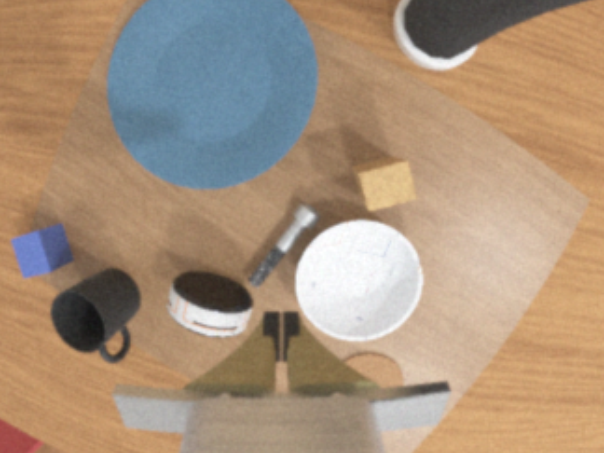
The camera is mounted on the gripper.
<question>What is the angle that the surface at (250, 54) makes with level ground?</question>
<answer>Approx. 0 deg.</answer>
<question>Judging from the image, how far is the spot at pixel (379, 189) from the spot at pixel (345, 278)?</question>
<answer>Approx. 13.5 centimeters.</answer>
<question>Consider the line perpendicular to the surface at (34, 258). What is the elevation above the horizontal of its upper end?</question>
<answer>Approx. 89 deg.</answer>
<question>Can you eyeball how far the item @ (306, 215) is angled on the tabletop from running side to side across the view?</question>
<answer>Approx. 53 deg.</answer>
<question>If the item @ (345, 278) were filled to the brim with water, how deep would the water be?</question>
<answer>Approx. 3.9 centimeters.</answer>
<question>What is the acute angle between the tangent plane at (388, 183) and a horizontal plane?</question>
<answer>Approx. 0 deg.</answer>
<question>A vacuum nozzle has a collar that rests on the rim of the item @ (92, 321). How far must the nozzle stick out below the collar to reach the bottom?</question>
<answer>Approx. 8.4 centimeters.</answer>
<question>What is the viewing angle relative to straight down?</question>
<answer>Approx. 12 deg.</answer>
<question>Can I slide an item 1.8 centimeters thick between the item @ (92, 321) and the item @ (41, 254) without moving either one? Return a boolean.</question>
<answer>True</answer>
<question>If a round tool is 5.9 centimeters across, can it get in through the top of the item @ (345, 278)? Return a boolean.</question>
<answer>True</answer>
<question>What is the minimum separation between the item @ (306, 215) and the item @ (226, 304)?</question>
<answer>Approx. 0.8 centimeters.</answer>
